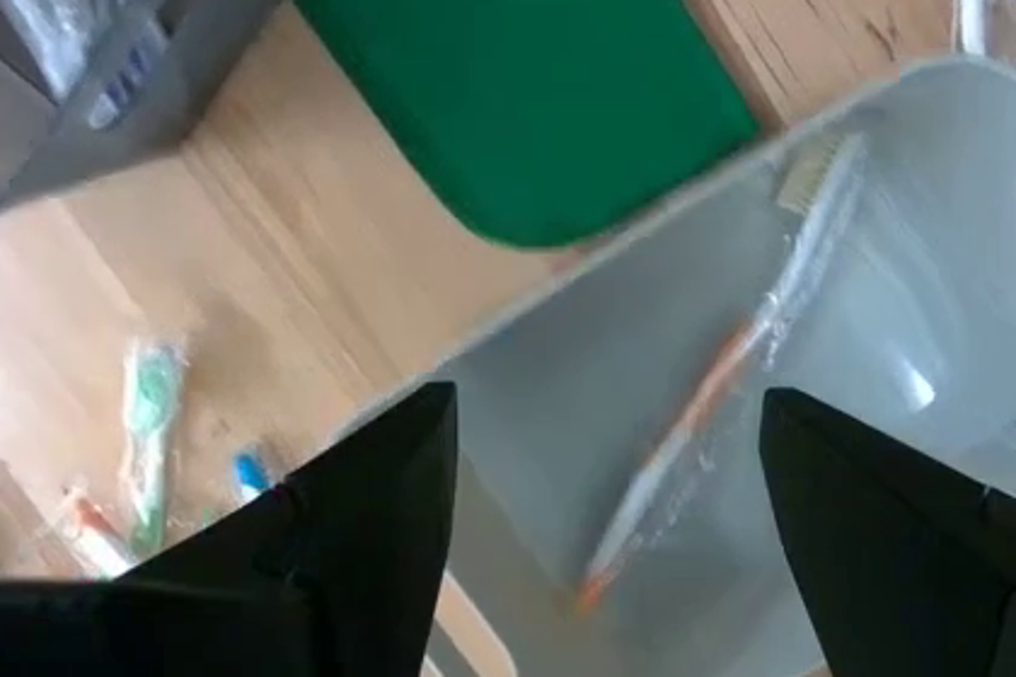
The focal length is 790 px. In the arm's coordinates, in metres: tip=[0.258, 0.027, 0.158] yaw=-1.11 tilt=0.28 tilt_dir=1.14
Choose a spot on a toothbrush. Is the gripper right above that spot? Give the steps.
Toothbrush: pixel (823, 180)
Going straight down, the gripper lands at: (675, 293)
Gap right in the image ≈ 0.045 m
Gap up in the image ≈ 0.037 m
Image right, in the arm's axes = (cos(yaw), sin(yaw)) = (cos(-1.11), sin(-1.11)) = (0.445, -0.896)
Image up, in the arm's axes = (-sin(yaw), cos(yaw)) = (0.896, 0.445)
Move = gap right × image right + gap up × image up = 0.045 × (0.445, -0.896) + 0.037 × (0.896, 0.445) = (0.053, -0.024) m
Goal = tip + move = (0.258, 0.027) + (0.053, -0.024) = (0.311, 0.003) m
Length of the move = √(0.053² + (-0.024)²) = 0.058 m
Lined up (within 0.02 m)? 0.058 ≥ 0.02, so no
